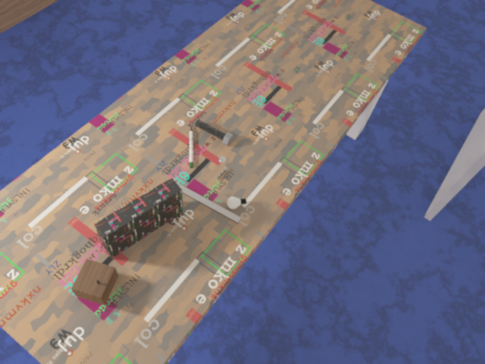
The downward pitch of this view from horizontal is 57°.
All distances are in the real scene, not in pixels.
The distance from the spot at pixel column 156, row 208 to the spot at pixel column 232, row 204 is 18 cm.
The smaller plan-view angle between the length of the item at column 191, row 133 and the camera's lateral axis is 87°.
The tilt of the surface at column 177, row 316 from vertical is 90°.
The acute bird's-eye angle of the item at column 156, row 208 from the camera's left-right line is 40°.
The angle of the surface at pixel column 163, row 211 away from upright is 0°.
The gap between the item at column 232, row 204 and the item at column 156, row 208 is 10 cm.
